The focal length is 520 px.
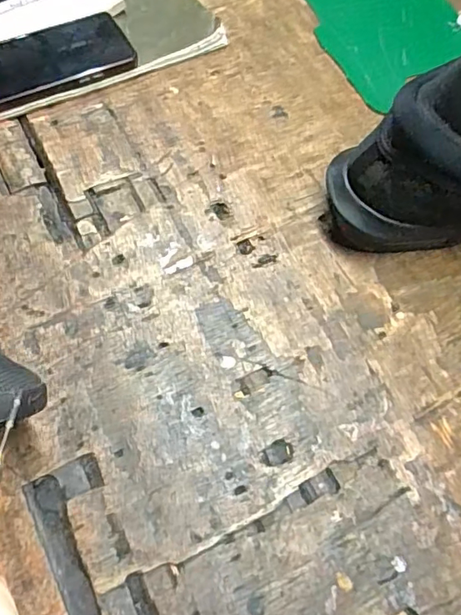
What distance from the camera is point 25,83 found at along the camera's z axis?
437 millimetres

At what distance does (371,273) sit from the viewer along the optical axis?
0.419 m

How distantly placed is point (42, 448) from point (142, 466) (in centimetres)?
6.6

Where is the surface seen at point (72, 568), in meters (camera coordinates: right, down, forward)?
(-0.095, 0.154, 0.314)

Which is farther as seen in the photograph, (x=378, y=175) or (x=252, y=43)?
(x=252, y=43)

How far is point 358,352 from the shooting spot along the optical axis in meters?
0.390

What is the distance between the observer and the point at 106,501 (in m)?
0.329

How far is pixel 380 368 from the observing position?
386 mm

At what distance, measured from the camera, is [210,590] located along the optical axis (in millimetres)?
317

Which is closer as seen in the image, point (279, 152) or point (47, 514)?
point (47, 514)

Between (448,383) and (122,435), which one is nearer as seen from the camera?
(122,435)

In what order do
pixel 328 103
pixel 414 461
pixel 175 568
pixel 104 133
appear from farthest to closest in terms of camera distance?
pixel 328 103, pixel 104 133, pixel 414 461, pixel 175 568

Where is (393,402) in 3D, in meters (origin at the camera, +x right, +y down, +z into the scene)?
(0.112, 0.065, 0.377)

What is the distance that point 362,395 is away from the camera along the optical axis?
37.6 cm

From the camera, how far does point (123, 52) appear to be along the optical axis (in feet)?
1.518

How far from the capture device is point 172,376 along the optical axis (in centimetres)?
36.5

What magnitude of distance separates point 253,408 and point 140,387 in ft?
0.260

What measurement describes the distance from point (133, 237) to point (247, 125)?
6.23 inches

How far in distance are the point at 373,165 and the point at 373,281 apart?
0.312ft

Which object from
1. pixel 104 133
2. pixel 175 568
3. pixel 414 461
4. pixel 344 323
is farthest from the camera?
pixel 104 133

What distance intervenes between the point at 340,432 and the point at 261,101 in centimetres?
30.8

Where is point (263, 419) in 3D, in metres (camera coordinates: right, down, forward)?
(0.021, 0.075, 0.362)

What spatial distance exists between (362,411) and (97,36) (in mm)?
410
